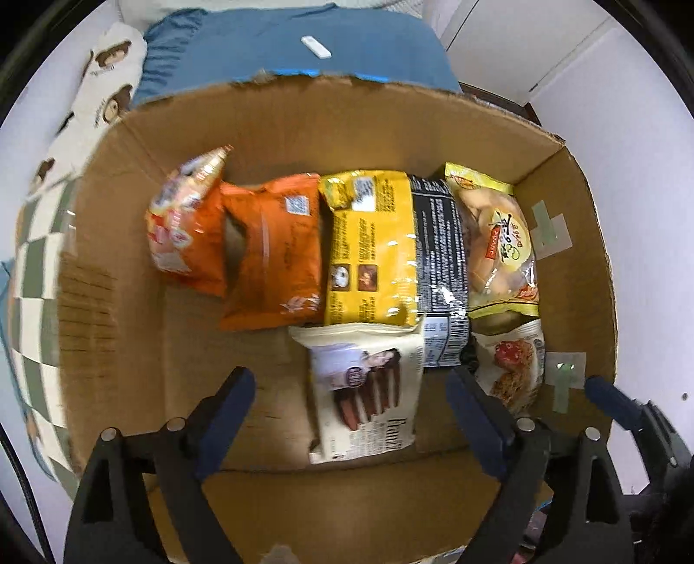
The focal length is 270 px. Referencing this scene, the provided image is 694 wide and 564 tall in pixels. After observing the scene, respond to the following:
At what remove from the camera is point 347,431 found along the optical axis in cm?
14.9

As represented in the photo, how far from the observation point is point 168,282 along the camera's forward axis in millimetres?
174

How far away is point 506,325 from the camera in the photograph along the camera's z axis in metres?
0.185

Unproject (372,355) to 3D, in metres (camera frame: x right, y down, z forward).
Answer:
(0.013, 0.031, 0.133)

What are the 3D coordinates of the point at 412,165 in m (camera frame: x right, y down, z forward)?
(0.050, -0.097, 0.182)

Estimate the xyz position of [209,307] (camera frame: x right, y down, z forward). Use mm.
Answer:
(-99, 10, 176)

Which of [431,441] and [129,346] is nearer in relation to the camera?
[129,346]

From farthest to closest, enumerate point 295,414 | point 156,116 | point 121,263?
point 295,414 → point 121,263 → point 156,116

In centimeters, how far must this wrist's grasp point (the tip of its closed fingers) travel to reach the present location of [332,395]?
2.2

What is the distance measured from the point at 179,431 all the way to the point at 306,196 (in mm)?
162

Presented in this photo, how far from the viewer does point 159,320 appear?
166 millimetres

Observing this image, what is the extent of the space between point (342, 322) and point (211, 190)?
116 millimetres

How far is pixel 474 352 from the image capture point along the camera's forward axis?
6.87 inches

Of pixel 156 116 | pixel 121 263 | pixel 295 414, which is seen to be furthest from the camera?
pixel 295 414

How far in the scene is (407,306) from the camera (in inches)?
6.45

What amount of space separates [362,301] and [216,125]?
0.471 feet

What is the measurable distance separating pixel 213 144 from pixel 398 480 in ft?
0.840

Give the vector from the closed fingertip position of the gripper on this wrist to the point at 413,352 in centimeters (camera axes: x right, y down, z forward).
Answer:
(3.5, -0.4, 0.6)

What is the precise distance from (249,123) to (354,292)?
12.4 cm

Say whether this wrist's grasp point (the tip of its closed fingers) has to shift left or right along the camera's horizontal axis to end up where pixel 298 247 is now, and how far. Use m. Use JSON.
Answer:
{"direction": "left", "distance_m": 0.031}

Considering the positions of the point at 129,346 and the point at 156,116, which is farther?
the point at 129,346

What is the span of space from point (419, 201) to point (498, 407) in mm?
142

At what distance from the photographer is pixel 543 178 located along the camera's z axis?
166 millimetres

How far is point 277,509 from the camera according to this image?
11.7cm

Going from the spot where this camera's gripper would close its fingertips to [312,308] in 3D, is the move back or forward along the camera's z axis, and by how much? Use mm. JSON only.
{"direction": "forward", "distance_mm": 49}

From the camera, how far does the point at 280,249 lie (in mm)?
161

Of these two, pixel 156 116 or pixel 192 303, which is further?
pixel 192 303
